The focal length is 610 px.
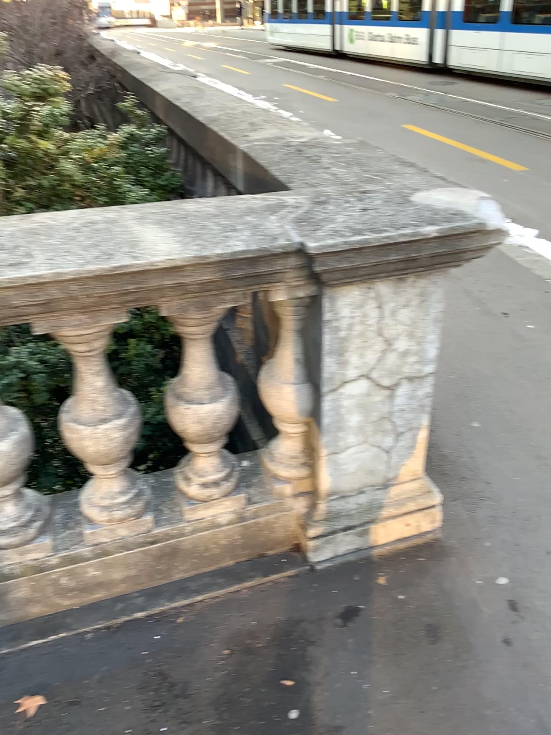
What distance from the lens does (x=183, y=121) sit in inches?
114

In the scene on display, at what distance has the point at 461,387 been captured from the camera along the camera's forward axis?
2.73m

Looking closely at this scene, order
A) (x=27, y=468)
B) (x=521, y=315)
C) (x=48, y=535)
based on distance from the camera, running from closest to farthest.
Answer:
(x=48, y=535) < (x=27, y=468) < (x=521, y=315)

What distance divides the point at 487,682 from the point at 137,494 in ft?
3.45

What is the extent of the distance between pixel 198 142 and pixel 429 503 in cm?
188

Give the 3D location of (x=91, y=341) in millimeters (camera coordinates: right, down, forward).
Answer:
(-434, -61, 1439)

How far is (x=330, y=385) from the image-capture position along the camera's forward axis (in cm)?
161

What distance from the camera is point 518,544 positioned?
1.95 meters

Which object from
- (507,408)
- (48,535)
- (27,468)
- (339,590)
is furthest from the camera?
(507,408)

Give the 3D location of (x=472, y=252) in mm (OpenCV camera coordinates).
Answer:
(459, -268, 1419)

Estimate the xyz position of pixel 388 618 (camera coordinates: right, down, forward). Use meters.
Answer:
(0.32, 0.70, 1.72)

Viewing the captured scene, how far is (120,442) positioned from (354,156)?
1073 mm

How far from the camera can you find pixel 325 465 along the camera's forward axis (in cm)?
177

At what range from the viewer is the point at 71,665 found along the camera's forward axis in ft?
5.31

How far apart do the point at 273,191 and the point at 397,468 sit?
0.90 m

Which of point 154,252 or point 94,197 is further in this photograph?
point 94,197

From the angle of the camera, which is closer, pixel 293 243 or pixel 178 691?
pixel 293 243

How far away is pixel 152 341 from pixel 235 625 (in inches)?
52.0

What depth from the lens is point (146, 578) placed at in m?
1.80

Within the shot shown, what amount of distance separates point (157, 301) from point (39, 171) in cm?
170

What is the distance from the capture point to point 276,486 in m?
1.84

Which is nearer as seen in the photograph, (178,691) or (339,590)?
(178,691)

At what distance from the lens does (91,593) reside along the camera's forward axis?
1756mm
